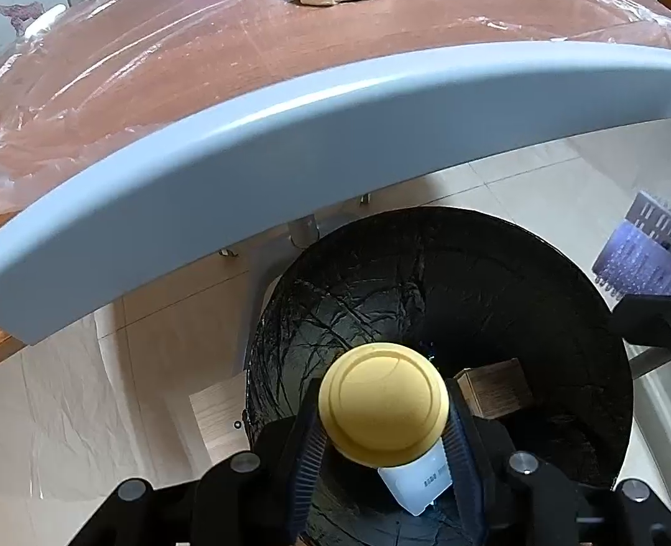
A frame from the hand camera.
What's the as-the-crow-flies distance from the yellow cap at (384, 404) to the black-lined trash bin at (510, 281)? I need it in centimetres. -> Looks like 20.5 cm.
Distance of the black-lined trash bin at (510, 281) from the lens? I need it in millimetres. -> It's 261 mm away.
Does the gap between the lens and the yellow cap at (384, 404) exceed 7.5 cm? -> yes
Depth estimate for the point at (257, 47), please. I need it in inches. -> It's about 5.1 in away.
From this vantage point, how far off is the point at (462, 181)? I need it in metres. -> I'd say 1.085 m.
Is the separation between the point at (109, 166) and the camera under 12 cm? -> yes
